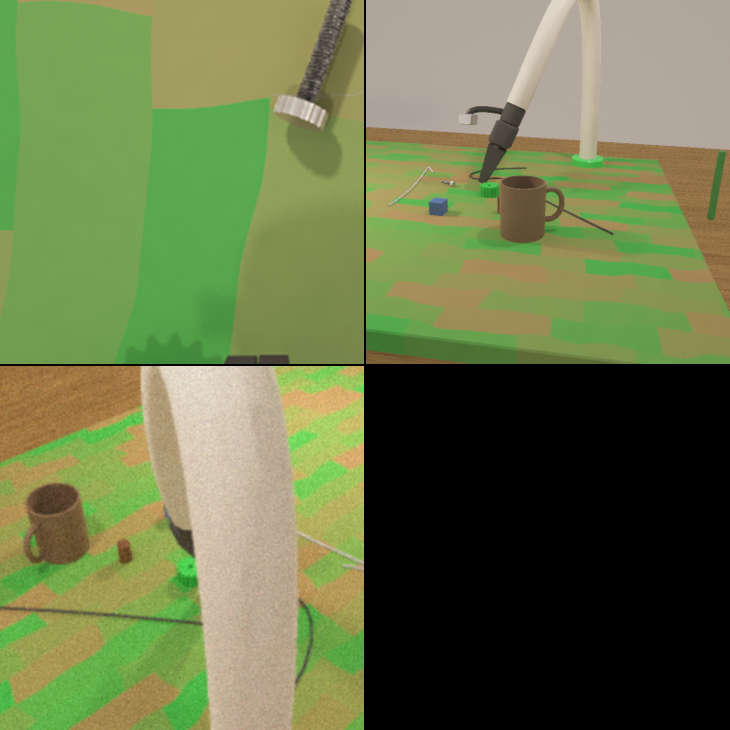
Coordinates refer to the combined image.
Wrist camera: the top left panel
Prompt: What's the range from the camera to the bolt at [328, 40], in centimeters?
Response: 13.0

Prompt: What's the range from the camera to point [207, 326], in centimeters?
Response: 14.3

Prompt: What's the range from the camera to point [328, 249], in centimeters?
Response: 13.3

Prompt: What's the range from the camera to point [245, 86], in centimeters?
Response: 14.7

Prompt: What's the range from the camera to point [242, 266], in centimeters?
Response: 14.1

